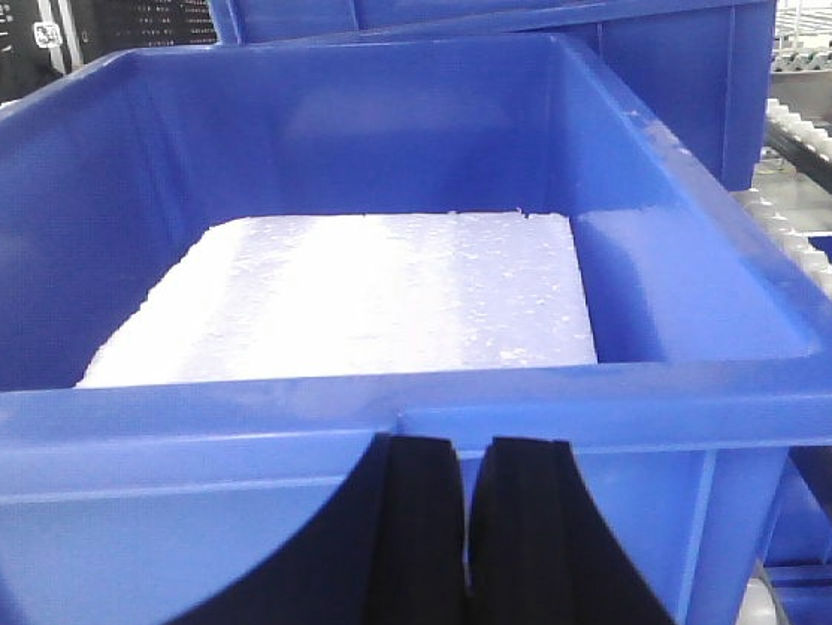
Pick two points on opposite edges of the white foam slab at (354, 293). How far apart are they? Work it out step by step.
Actual size: about 24.1 cm
Edges: (141, 304), (582, 283)
Apparent size = sqrt((582 - 141)^2 + (304 - 283)^2) = 441 px
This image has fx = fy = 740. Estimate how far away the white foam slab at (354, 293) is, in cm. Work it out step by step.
Distance from the camera = focal length * actual size / apparent size = 740 * 24.1 / 441 = 40.4 cm
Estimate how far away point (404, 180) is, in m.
0.60
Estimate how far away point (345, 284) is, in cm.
41.6
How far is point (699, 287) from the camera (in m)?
0.25
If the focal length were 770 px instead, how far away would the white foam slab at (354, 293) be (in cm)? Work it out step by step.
Distance from the camera = focal length * actual size / apparent size = 770 * 24.1 / 441 = 42.1 cm
